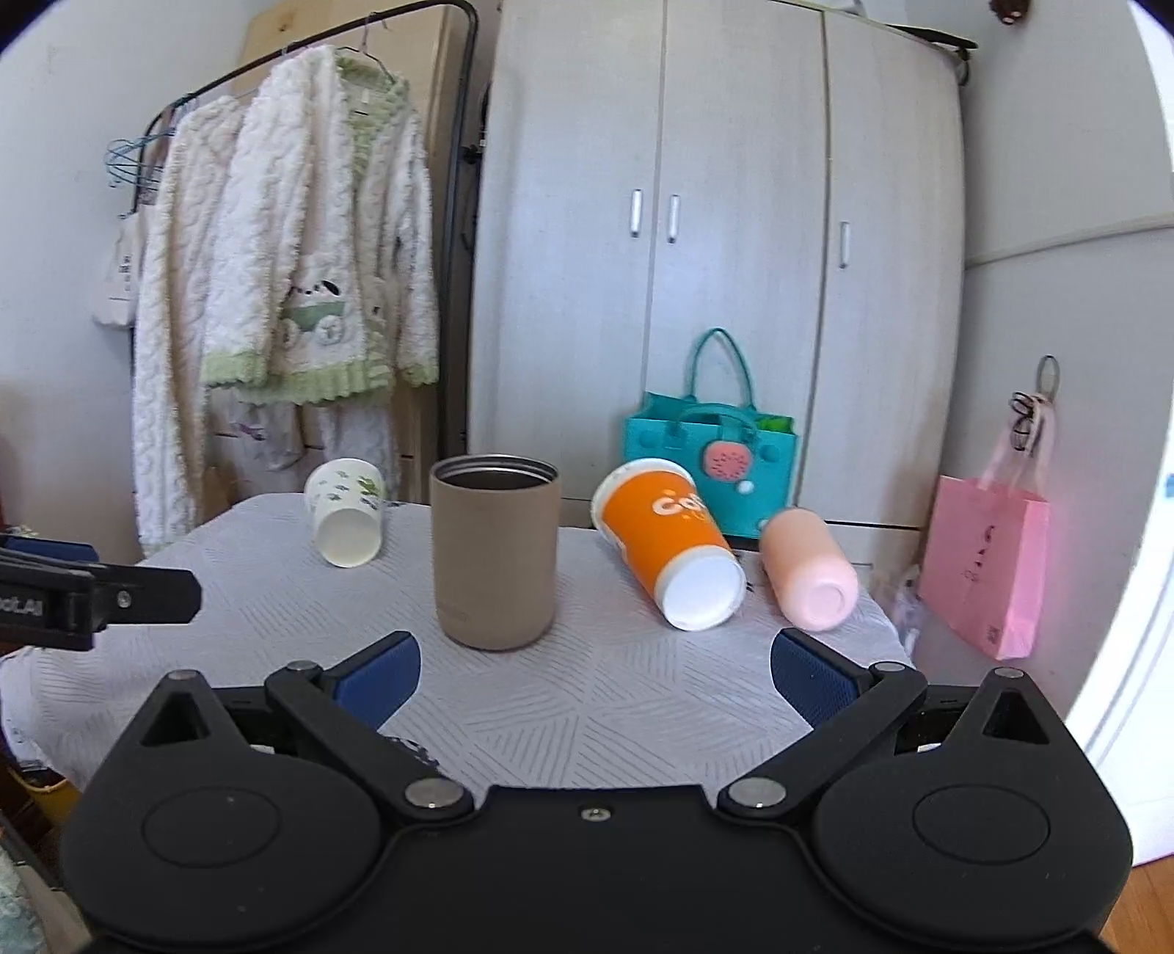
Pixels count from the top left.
Q: Quick check: width of the orange paper cup at <672, 544>?
A: 68 millimeters
Q: In this picture, how far from the camera is the pink paper bag at <987, 558>?
A: Somewhere near 747 millimeters.
Q: The tan cup at <494, 552> vs the teal felt bag at <709, 459>, which is nearer the lens?
A: The tan cup is nearer the lens.
Q: How far would I have to move to get from the pink cup at <808, 580> to the orange paper cup at <672, 544> in a straight line?
A: About 96 millimeters, straight-line.
Q: Which object lies further away from the lens, the table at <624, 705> or the orange paper cup at <672, 544>?
A: The orange paper cup is further away.
